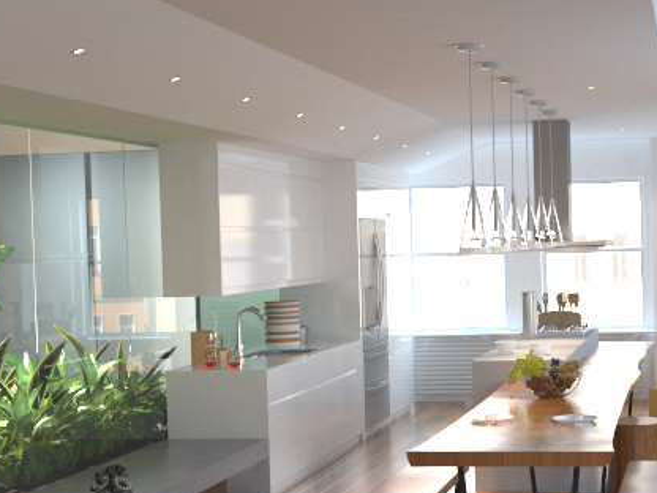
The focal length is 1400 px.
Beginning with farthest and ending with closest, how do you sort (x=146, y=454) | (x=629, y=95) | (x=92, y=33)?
(x=629, y=95) > (x=146, y=454) > (x=92, y=33)

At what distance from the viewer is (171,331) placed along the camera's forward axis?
930cm

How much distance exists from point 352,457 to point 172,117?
154 inches

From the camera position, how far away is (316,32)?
617 centimetres

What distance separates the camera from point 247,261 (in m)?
9.55

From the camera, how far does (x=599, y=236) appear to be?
13.6 m

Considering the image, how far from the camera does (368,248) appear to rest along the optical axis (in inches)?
459

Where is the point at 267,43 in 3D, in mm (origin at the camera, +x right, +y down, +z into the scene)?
(-271, -925, 6499)

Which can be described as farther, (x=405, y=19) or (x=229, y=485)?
(x=229, y=485)

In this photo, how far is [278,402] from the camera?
922 cm

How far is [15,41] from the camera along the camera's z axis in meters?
5.24

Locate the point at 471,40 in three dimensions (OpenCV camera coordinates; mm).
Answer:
(661, -951, 6463)

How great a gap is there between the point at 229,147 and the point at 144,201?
27.9 inches

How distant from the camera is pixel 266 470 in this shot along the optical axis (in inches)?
354

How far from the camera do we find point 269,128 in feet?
28.4

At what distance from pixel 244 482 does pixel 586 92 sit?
10.9ft

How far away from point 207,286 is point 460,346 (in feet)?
17.1

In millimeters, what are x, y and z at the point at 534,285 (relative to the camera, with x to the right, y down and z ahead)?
(2019, 378, 13612)

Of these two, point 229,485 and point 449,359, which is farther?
point 449,359

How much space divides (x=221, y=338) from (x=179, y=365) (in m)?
0.62

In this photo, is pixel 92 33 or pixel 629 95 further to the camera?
pixel 629 95

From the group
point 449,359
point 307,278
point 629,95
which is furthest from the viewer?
point 449,359

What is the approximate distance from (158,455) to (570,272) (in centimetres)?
627
